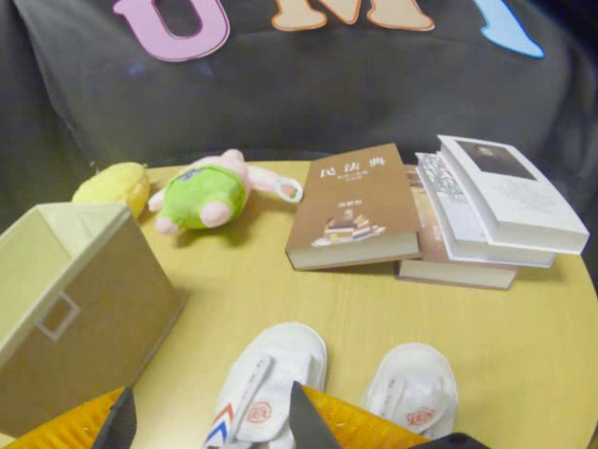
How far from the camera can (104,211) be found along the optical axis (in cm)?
27.4

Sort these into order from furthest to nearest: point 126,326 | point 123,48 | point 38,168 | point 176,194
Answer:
point 38,168, point 123,48, point 176,194, point 126,326

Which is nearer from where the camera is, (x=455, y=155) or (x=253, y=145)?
(x=455, y=155)

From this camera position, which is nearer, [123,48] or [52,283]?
[52,283]

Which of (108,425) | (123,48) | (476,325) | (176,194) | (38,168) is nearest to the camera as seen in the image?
(108,425)

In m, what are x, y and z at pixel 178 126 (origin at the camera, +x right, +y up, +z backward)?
(-0.313, 0.323, -0.793)

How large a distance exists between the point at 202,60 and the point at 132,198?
0.453 meters

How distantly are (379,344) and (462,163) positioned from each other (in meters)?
0.327

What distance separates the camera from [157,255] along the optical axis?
0.459m

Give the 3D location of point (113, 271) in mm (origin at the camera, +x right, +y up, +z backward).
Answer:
(-175, -48, -258)

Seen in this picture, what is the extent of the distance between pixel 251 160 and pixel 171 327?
0.610 meters

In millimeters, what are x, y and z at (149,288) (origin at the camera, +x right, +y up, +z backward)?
(-164, -80, -312)

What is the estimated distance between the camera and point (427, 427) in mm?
173

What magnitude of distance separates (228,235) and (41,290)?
30.6 centimetres

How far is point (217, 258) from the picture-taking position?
17.35 inches

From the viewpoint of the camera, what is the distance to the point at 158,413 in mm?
244

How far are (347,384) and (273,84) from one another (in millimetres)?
712

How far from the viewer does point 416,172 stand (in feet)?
1.831

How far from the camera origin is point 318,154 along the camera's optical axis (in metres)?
0.805

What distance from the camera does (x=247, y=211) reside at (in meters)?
0.538

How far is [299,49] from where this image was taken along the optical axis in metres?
0.624

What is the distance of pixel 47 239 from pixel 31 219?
0.044 metres

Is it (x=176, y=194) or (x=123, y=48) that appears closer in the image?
(x=176, y=194)
